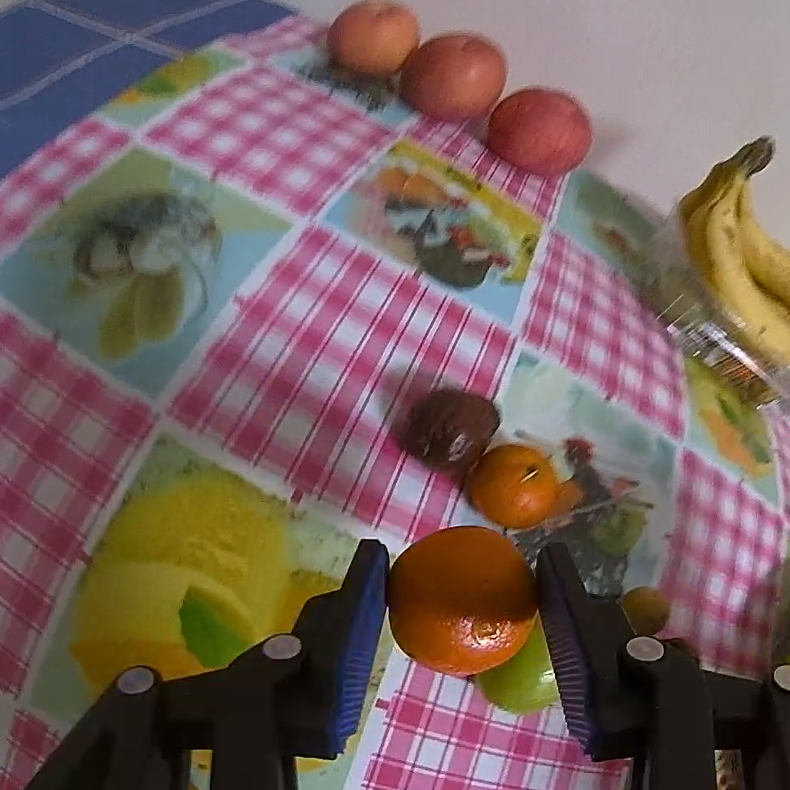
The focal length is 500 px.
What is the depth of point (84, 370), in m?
0.15
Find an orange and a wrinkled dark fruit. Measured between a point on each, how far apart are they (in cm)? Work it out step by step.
Orange: at (464, 592), depth: about 10.8 cm
Wrinkled dark fruit: at (450, 426), depth: about 18.8 cm
Offset in the image plane: about 3.7 cm
Depth offset = 18.8 - 10.8 = 8.0 cm
Total distance = sqrt(offset in the image plane^2 + depth offset^2) = sqrt(3.7^2 + 8.0^2) = 8.8 cm
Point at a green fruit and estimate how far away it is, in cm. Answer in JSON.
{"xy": [522, 683], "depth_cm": 15.4}
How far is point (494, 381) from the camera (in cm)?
23.9
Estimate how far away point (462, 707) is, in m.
0.17
